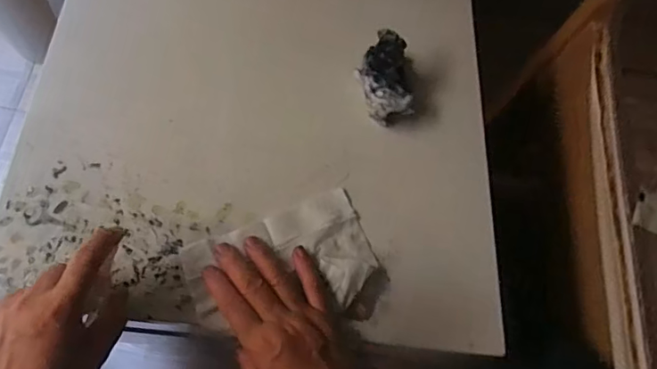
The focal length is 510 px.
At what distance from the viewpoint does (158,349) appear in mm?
831

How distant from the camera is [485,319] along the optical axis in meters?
0.453

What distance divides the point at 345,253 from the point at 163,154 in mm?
189

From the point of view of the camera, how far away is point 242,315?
1.286ft

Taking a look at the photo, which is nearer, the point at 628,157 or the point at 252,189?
the point at 252,189

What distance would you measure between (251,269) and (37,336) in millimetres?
165

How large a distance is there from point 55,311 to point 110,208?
0.424ft

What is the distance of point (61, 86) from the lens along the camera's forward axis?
0.457 metres

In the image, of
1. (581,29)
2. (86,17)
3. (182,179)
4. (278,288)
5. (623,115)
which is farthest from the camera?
(581,29)

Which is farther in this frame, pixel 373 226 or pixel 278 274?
pixel 373 226

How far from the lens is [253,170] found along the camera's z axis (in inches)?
18.75

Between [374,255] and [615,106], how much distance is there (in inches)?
12.16

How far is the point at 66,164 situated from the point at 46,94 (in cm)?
7.3

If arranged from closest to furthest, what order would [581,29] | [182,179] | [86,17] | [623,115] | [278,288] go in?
[278,288] → [182,179] → [86,17] → [623,115] → [581,29]

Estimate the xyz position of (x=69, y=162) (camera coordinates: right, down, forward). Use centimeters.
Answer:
(-24.0, -2.0, 44.3)

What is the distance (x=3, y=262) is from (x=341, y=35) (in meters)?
0.404

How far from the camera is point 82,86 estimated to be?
46.4 centimetres

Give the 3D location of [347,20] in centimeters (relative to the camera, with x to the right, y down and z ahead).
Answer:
(1.7, -18.2, 57.5)

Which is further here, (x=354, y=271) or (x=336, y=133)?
(x=336, y=133)

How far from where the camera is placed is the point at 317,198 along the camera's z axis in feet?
1.542

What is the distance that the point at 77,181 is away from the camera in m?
0.439

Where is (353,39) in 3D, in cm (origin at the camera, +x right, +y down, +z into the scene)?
(2.4, -15.8, 56.8)

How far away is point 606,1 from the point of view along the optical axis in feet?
2.036
